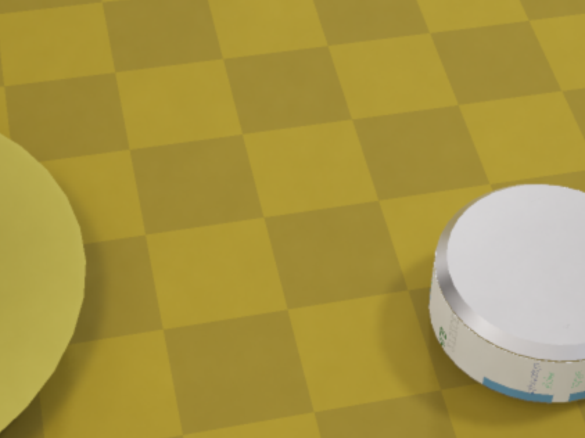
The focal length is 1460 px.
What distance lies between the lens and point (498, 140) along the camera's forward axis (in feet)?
2.058

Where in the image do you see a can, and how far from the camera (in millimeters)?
[544,293], 528 millimeters

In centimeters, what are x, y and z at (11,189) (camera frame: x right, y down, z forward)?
(-11.1, -1.2, 58.6)

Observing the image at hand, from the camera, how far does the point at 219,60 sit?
65.8cm

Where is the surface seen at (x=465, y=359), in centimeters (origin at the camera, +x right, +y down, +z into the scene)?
(6.4, 5.2, 53.6)

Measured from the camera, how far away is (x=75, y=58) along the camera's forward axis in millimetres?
657

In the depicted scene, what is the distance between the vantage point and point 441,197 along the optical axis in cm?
60.5

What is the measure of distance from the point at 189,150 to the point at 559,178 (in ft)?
0.516

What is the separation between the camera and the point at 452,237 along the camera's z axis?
54.5 centimetres

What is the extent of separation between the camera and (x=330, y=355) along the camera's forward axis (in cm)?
55.1

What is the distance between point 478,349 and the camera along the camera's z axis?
52.5cm

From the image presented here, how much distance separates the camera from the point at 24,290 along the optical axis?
0.556m
